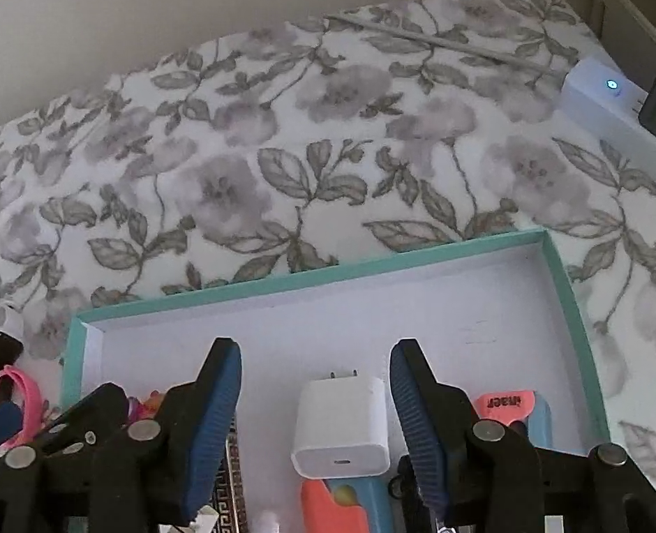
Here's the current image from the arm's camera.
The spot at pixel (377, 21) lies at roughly 344 millimeters from the camera.
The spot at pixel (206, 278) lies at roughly 265 millimeters from the camera.
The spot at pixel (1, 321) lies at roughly 271 millimeters from the camera.
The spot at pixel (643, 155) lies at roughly 229 millimeters from the camera.
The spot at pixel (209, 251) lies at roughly 273 millimeters from the camera.
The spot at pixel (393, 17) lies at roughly 343 millimeters from the camera.
